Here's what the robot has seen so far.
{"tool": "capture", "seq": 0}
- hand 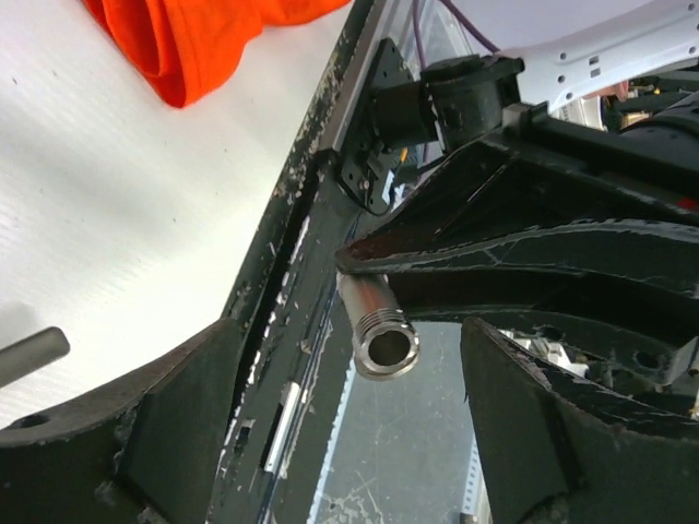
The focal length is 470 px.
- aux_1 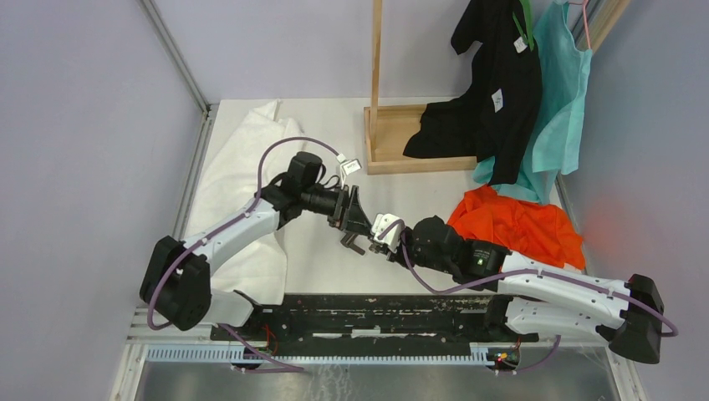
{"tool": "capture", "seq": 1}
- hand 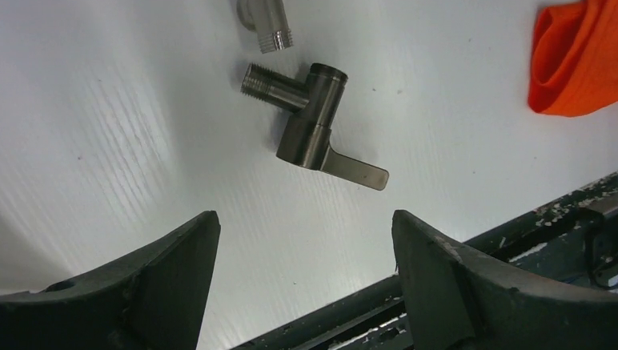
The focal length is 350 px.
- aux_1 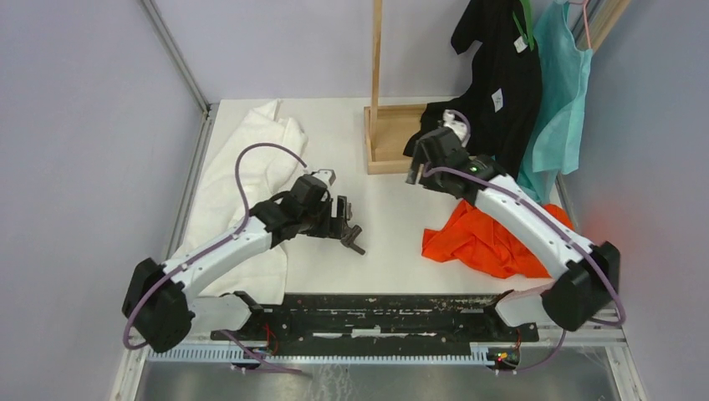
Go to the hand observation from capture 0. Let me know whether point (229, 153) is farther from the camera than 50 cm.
no

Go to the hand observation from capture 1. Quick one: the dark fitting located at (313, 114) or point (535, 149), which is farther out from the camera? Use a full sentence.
Between point (535, 149) and the dark fitting located at (313, 114), the one lying at greater depth is point (535, 149).

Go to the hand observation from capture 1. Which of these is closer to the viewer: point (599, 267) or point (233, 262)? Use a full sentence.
Of point (233, 262) and point (599, 267), the one nearer the lens is point (233, 262).

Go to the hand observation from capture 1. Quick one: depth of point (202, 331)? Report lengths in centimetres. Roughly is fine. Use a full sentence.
Along the camera's viewing axis, point (202, 331) is 26 cm out.

